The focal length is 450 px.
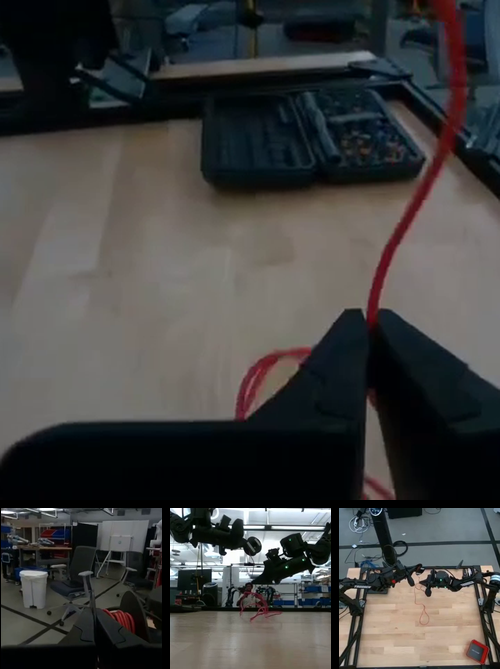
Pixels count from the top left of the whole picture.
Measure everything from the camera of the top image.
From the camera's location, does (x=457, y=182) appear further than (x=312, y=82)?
No

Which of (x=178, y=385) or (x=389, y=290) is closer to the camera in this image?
(x=178, y=385)

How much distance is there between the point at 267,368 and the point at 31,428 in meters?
0.111

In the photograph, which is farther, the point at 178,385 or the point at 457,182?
the point at 457,182

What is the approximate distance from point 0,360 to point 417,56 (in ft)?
6.298

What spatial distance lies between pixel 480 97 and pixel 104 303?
7.203 ft

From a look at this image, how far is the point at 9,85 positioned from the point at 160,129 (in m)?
0.201

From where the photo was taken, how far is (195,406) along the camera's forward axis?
22.4 centimetres

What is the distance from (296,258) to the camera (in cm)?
30.0

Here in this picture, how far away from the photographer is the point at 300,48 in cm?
291.4

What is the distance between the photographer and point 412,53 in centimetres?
178.2

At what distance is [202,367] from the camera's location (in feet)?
0.789

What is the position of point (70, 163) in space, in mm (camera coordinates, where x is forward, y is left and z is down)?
(428, 155, -76)

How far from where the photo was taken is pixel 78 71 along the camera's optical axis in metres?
0.468

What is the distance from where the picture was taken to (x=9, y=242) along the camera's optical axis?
34.2 cm

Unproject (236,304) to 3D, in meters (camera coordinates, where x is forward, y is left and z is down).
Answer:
(0.273, 0.007, 0.033)

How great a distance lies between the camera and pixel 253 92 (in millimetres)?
484
